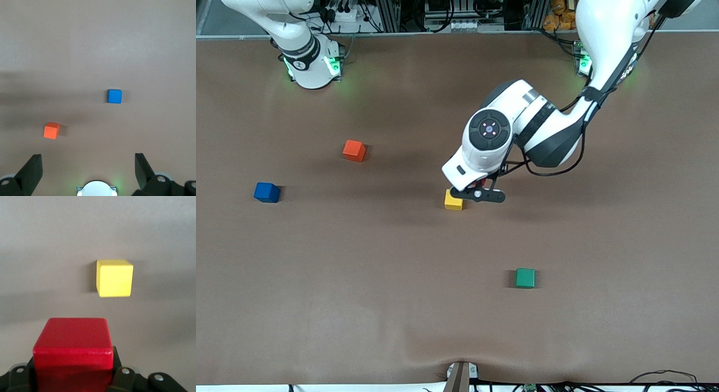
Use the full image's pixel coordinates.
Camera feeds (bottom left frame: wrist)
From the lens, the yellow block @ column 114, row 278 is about 27.3 cm away.
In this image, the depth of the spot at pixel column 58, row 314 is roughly 34.5 cm.
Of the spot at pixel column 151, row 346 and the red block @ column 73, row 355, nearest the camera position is the red block @ column 73, row 355.
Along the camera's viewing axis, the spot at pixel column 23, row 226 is 28.2 cm out.
